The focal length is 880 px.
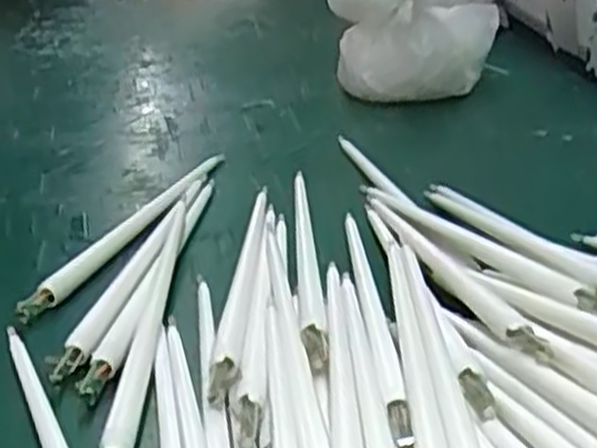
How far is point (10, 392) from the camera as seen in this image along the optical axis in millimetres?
332

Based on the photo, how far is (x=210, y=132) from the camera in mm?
604

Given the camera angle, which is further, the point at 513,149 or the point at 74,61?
the point at 74,61

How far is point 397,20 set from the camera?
0.637 metres

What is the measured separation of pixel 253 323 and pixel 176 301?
0.155ft

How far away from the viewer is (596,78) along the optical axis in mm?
724

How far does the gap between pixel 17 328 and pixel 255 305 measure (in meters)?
0.102

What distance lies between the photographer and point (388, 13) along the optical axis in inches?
25.29

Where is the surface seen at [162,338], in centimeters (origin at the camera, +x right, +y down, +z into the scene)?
(-5.7, 4.8, 36.0)

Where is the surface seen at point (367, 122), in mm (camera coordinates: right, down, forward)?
(47, -71, 636)

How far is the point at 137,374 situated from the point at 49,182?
217 mm

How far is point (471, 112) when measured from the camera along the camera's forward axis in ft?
2.228

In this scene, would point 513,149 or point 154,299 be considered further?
point 513,149

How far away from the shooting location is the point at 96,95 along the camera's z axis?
0.650 meters

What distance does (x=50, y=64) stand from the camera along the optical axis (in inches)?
28.71

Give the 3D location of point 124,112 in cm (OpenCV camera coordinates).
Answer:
(-12.5, -7.9, 62.3)

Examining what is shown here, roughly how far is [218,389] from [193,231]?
0.485 feet

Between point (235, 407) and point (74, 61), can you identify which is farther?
point (74, 61)

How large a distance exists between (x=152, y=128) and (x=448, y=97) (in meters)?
0.231

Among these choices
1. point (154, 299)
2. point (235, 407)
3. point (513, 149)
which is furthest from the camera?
point (513, 149)

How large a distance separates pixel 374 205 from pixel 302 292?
0.115 meters

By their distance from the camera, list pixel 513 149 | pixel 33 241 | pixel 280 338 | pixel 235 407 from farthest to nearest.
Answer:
pixel 513 149 > pixel 33 241 > pixel 280 338 > pixel 235 407

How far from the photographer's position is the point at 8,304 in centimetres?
36.8
